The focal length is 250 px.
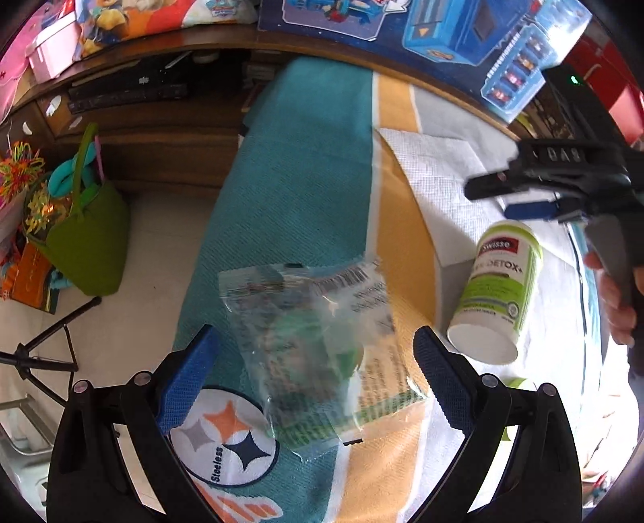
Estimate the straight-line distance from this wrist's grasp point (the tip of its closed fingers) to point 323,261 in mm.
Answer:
37

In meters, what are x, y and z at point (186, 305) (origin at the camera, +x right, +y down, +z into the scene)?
(-0.069, 0.023, 0.119)

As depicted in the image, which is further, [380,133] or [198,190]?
[198,190]

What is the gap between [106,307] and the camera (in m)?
0.50

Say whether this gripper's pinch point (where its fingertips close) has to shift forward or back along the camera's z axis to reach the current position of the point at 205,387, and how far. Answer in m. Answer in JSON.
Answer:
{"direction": "back", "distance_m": 0.026}

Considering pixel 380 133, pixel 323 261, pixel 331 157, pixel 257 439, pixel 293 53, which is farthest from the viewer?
pixel 293 53

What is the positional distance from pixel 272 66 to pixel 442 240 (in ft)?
1.62

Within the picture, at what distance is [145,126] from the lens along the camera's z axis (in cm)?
34.6

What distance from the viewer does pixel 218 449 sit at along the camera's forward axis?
9.2cm

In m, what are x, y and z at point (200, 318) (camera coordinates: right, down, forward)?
(-0.060, 0.030, 0.117)

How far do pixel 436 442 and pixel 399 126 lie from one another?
0.27m

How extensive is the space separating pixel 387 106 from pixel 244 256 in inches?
8.66

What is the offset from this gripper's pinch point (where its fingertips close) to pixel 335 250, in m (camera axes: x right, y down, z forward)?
(0.012, -0.041, 0.015)

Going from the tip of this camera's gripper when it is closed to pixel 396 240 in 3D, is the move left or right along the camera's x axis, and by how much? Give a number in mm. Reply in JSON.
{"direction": "right", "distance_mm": 54}

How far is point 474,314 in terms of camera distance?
0.11 m

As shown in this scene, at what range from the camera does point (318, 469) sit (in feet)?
0.32

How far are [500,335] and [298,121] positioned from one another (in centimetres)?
20.6

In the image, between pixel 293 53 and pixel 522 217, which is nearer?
pixel 522 217

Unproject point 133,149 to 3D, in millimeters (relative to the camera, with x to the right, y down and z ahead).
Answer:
(-368, -227, 366)

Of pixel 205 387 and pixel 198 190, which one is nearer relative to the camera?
pixel 205 387

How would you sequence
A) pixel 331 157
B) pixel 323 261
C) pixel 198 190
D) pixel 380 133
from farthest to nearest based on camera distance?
pixel 198 190
pixel 380 133
pixel 331 157
pixel 323 261

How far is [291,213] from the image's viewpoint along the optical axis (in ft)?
0.49

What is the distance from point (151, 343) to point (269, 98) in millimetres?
609

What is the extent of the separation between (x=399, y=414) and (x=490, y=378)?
0.230ft

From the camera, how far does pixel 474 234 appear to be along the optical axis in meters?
0.17

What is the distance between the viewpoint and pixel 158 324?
0.53 m

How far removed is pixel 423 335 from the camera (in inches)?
3.97
